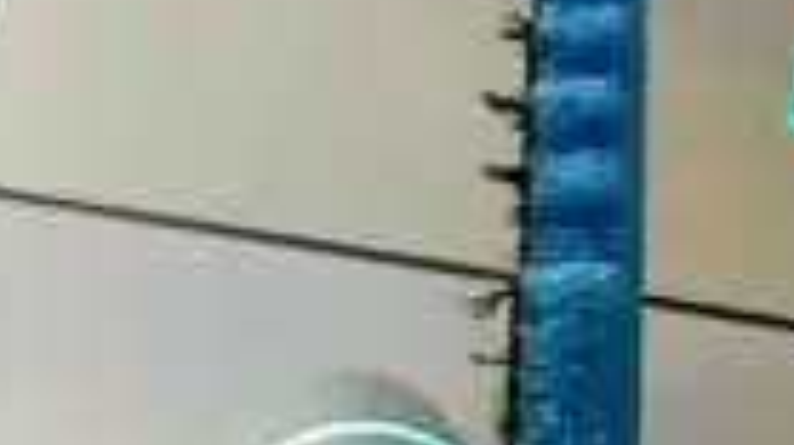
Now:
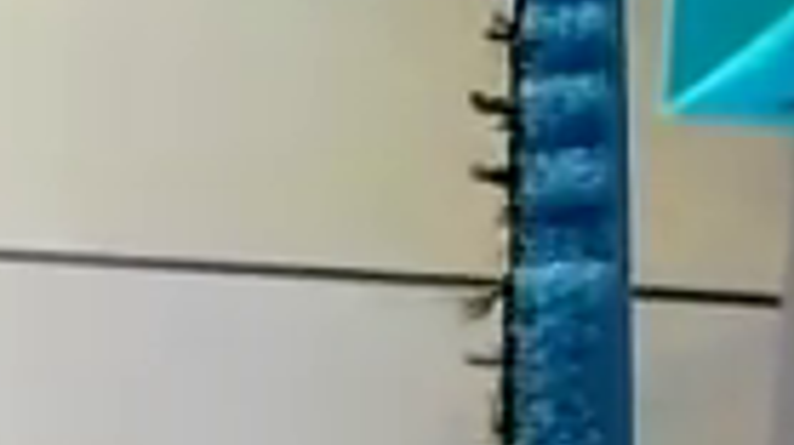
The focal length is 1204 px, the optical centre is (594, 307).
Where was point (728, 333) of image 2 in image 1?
[768, 355]
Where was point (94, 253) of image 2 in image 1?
[140, 211]
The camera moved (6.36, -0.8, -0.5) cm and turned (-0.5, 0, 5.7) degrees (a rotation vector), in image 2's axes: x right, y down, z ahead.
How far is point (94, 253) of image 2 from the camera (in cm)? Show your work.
Match in image 1: (140, 211)
Lens distortion: too large to triangulate
Depth ~ 161.8 cm
